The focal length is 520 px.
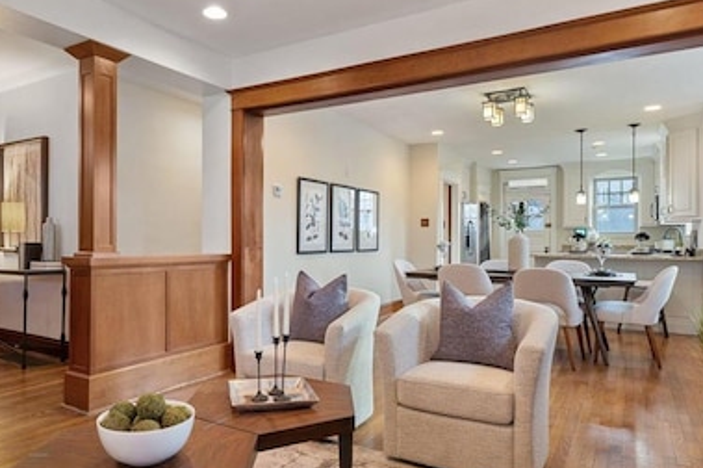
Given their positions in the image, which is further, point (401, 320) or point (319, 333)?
point (319, 333)

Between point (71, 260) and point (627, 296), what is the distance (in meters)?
5.95

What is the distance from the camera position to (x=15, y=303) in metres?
4.90

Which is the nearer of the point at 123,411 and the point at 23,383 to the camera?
the point at 123,411

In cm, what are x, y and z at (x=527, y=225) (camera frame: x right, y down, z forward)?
(367, -15, 1125)

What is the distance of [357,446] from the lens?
9.17 feet

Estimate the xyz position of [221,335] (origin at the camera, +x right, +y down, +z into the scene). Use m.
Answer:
(-1.15, 0.89, 4.38)

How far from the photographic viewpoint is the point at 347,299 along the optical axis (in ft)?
11.3

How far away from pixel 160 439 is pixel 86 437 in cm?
43

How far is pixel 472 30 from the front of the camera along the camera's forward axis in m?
3.44

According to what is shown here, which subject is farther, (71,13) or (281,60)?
(281,60)

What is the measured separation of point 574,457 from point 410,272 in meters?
3.09

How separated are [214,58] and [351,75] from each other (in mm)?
1212

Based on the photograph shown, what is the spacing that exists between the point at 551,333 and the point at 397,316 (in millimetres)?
752

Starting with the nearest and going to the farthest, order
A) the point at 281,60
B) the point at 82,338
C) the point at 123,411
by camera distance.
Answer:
1. the point at 123,411
2. the point at 82,338
3. the point at 281,60

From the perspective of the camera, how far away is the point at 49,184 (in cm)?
468

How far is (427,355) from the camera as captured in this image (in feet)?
9.56

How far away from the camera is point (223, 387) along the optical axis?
2287 millimetres

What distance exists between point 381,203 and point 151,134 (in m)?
3.57

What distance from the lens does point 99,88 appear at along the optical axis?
3.36 m

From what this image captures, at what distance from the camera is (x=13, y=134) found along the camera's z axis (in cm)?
500

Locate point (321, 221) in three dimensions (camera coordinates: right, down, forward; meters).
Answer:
(-0.38, -0.13, 6.11)

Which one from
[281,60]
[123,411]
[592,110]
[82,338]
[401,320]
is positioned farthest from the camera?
[592,110]
